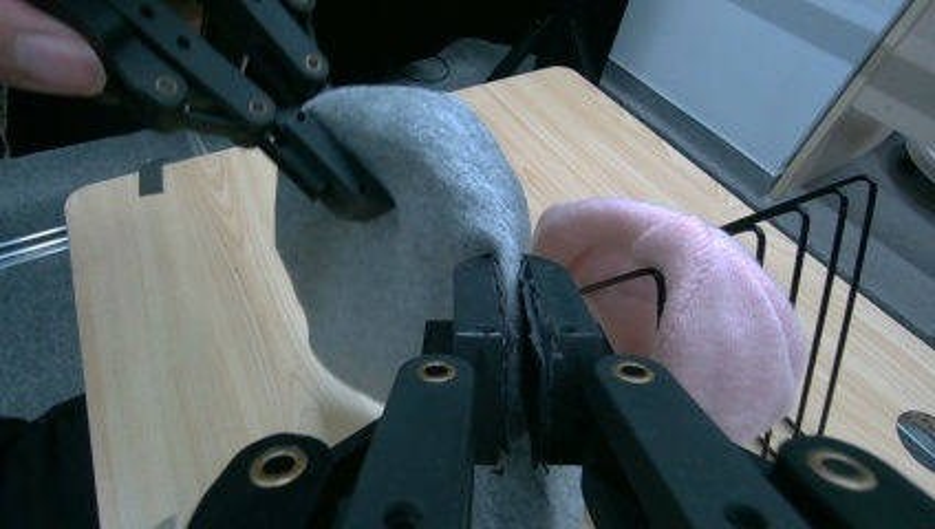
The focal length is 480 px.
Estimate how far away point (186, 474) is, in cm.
30.0
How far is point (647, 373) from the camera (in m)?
0.069
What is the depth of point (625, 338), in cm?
23.5
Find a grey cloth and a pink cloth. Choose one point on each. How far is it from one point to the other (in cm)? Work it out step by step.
Grey cloth: at (473, 214), depth: about 9.9 cm
Pink cloth: at (726, 340), depth: about 19.0 cm
Offset across the image: about 11.0 cm
Depth offset = 19.0 - 9.9 = 9.1 cm
Total distance = sqrt(offset across the image^2 + depth offset^2) = sqrt(11.0^2 + 9.1^2) = 14.3 cm
